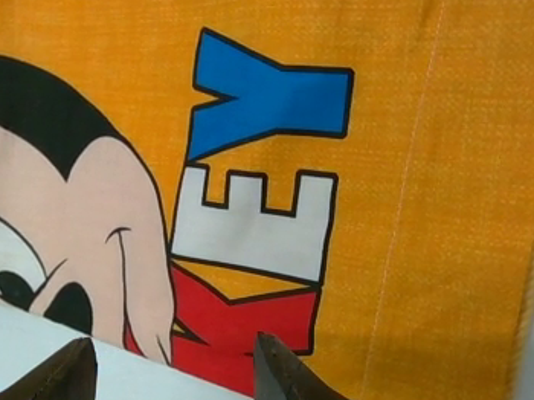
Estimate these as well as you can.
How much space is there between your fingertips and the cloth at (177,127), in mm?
141
